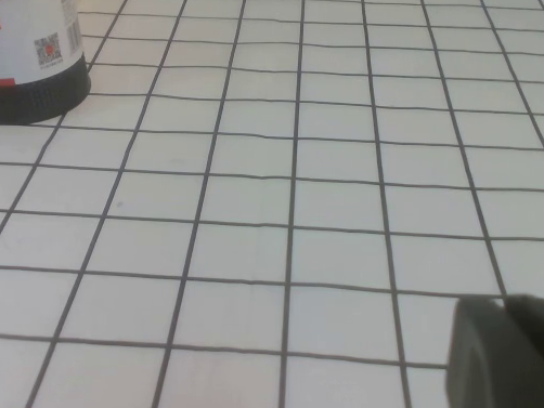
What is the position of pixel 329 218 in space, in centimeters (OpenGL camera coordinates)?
(2.9, -0.7, -33.4)

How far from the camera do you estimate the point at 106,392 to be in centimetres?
25.1

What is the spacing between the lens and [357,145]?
1.261 feet

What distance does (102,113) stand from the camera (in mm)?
406

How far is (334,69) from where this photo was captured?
1.488 feet

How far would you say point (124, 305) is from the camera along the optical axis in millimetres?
285

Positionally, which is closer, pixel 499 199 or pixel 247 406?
pixel 247 406

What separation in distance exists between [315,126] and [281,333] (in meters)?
0.16

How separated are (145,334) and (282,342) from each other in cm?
5.7

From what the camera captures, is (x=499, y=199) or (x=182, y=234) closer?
(x=182, y=234)

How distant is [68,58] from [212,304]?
0.19m

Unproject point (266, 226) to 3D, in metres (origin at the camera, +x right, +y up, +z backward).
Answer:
(-0.003, -0.011, -0.328)

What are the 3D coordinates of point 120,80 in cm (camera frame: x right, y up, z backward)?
(-10.1, 8.3, -43.7)

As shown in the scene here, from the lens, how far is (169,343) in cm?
27.0

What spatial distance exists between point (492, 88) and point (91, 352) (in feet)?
1.02

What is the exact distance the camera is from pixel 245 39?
19.15 inches

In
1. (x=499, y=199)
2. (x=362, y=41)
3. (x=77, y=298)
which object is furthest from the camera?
(x=362, y=41)

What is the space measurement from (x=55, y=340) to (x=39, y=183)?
0.11 metres

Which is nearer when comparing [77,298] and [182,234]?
[77,298]

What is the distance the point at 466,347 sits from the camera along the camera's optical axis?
10.8 centimetres

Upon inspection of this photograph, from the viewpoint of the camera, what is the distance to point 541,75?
0.45 metres

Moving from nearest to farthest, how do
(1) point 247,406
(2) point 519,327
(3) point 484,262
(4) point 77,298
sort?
1. (2) point 519,327
2. (1) point 247,406
3. (4) point 77,298
4. (3) point 484,262

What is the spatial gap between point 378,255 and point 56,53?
22.0cm
